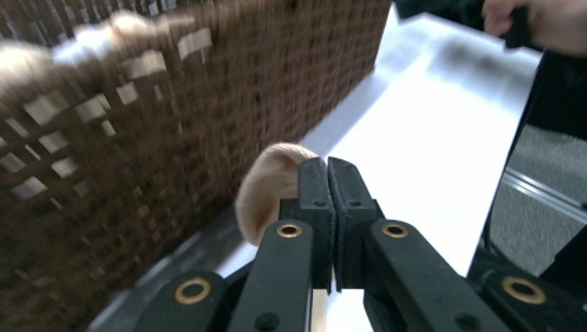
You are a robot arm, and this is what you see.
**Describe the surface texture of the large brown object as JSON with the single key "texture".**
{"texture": "woven"}

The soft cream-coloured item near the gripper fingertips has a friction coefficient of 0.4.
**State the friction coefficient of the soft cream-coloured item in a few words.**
0.4

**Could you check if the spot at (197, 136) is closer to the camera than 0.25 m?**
yes

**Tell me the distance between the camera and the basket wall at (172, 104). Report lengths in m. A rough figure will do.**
0.13 m

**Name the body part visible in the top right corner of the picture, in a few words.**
A person's hand

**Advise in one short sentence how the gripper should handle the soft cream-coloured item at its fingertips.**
Pinch it gently but firmly and lift it slowly so it doesn't snag or slip.

